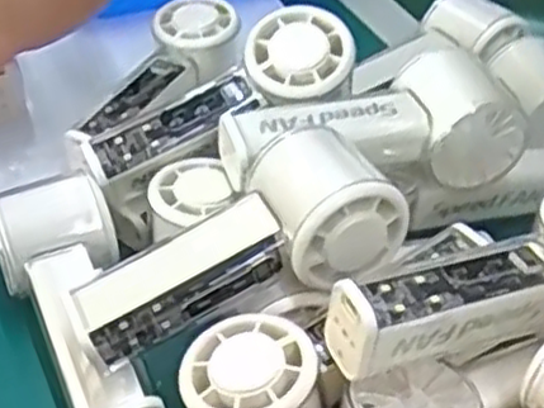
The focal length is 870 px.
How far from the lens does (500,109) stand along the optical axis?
0.434m

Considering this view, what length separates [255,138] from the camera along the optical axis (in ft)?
1.398

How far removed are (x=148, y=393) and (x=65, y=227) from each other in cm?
11.2

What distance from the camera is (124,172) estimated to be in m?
0.444

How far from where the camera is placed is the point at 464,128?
43.1 cm

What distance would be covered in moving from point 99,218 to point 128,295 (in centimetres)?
7.7

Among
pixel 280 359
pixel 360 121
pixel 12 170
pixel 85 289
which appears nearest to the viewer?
pixel 280 359

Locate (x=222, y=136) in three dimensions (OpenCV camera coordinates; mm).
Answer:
(-25, -34, 437)

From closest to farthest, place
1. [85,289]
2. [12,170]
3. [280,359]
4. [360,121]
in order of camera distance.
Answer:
[280,359], [85,289], [360,121], [12,170]

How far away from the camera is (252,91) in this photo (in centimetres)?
45.9

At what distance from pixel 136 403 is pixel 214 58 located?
0.247m

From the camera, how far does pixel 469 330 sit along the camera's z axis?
0.361m

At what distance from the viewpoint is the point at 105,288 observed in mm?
388

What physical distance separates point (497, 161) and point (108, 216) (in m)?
0.204

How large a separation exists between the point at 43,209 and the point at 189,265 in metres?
0.105

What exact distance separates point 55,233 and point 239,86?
12.4 cm

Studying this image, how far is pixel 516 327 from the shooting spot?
0.367 meters

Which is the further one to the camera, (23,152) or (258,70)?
(23,152)

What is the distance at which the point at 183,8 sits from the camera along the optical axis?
21.80 inches

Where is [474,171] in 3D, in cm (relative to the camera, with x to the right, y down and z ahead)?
(10.5, -1.7, 45.5)

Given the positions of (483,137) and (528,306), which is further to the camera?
(483,137)

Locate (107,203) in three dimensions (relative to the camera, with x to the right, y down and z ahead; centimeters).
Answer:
(-8.5, 0.0, 44.8)

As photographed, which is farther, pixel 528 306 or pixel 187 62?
pixel 187 62
